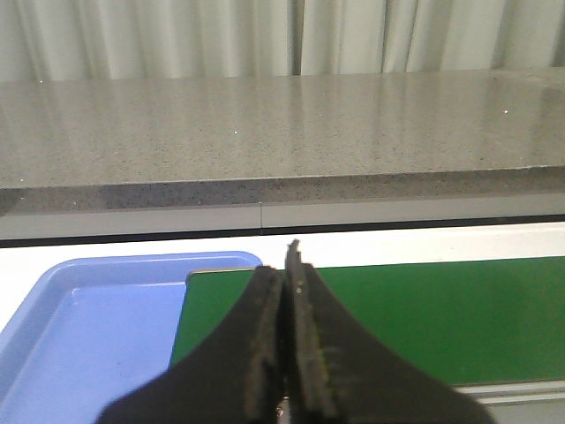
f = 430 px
**Between pixel column 56, row 396 and the blue tray at column 80, row 327, which is further from where the shot was taken?**
blue tray at column 80, row 327

**Relative to the camera, is pixel column 484, row 129 farther off than pixel column 387, row 353? (Y/N)**
Y.

**Taking 1 m as the threshold, is pixel column 532, row 301 beyond it from the camera? (Y/N)**
N.

**Please tell me the depth of pixel column 23, row 82 as seen from the camera. (in m)**
1.156

